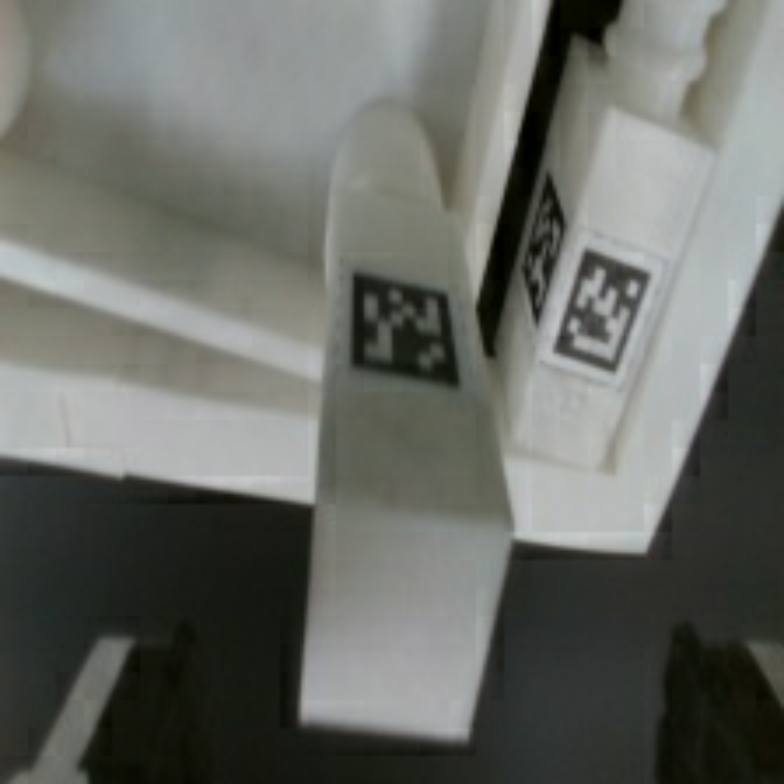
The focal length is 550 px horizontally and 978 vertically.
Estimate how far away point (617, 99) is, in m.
0.137
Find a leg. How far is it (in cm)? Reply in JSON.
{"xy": [404, 386], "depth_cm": 9.8}
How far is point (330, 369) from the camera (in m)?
0.097
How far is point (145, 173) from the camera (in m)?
0.162
